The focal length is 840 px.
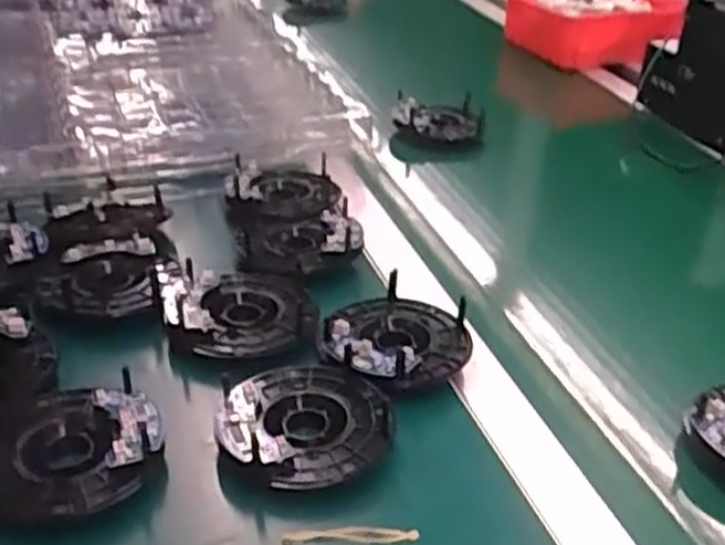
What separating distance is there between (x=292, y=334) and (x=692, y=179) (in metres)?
0.598

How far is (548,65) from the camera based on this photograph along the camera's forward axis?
50.05 inches

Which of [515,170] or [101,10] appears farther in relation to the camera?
[515,170]

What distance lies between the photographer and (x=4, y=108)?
0.852m

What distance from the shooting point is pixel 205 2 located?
4.074 ft

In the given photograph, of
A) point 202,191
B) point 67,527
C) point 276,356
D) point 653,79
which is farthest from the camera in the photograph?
point 653,79

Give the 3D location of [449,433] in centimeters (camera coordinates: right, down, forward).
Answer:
(5.4, 10.0, 51.2)

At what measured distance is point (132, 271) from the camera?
645 mm

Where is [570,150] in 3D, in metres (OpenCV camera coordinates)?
(0.305, -0.177, 1.229)

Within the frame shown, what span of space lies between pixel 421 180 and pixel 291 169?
0.679 ft

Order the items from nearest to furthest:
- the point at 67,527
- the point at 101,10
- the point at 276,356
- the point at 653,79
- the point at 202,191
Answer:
1. the point at 67,527
2. the point at 276,356
3. the point at 202,191
4. the point at 653,79
5. the point at 101,10

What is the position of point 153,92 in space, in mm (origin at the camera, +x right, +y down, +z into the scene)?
(-234, -200, 964)

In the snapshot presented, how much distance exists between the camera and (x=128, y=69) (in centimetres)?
98.1

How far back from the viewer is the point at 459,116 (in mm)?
982

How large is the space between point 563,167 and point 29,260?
2.856 feet

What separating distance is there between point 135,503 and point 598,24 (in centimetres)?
106.2

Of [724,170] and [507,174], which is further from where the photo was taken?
[507,174]

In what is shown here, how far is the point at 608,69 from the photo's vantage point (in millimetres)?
1277

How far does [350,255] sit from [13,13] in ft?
2.467

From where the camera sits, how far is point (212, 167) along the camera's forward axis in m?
0.774

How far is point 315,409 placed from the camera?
50.4 centimetres

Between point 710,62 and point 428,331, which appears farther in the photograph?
point 710,62

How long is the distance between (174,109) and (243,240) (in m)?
0.275
